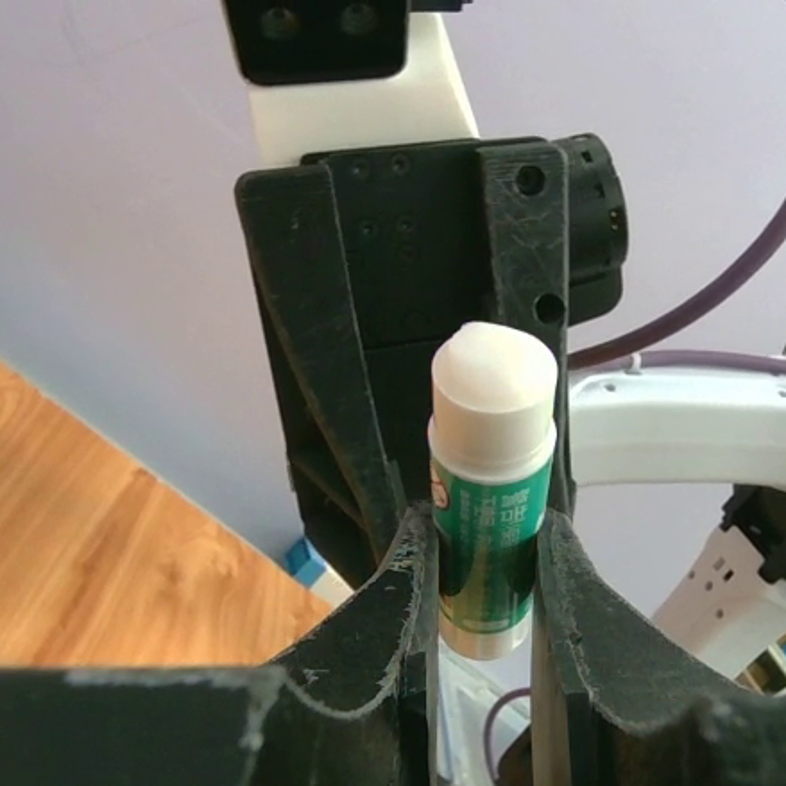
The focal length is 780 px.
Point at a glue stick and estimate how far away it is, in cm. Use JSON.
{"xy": [495, 371], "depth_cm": 10.6}
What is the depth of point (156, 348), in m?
0.674
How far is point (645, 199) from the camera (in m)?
0.696
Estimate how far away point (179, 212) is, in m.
0.632
